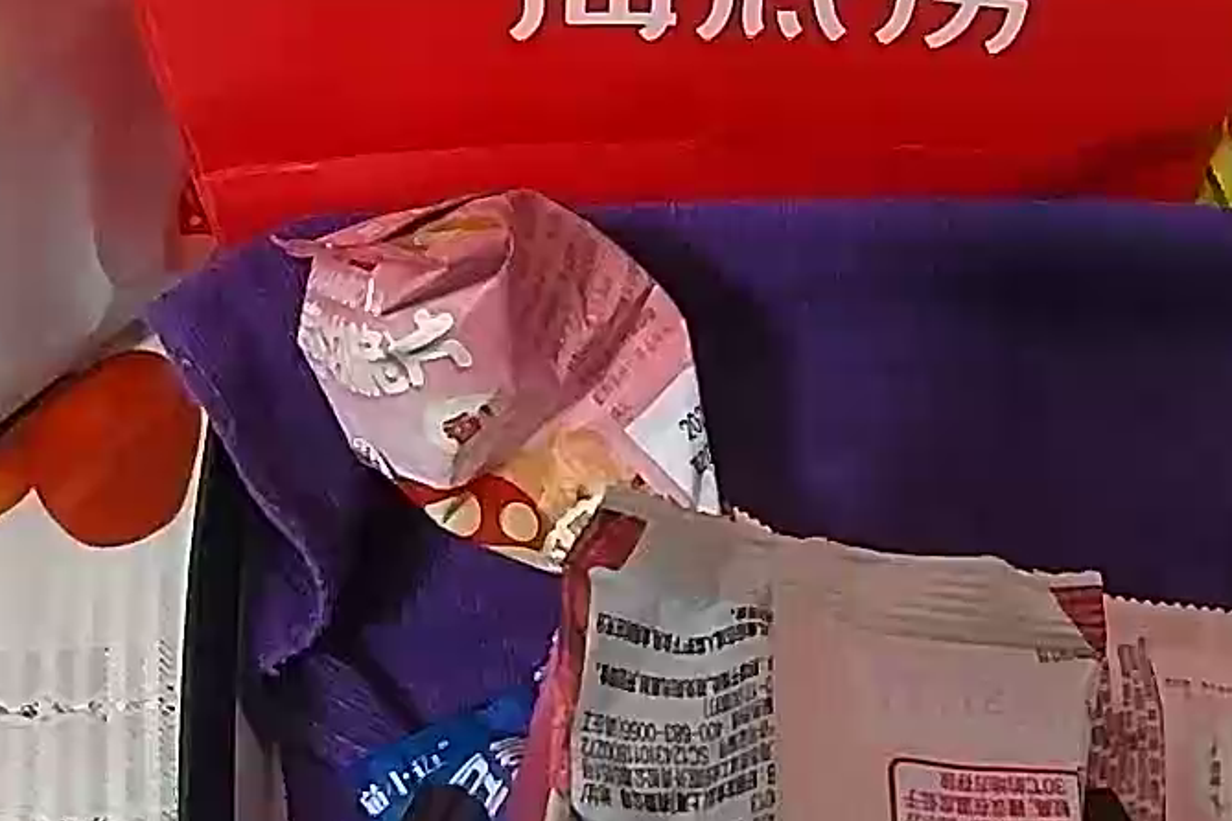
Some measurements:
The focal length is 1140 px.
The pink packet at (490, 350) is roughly 0.060 metres across.
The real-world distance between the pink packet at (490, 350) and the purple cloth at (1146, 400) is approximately 0.155 metres.
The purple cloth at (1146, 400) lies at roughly 0.248 metres from the camera.
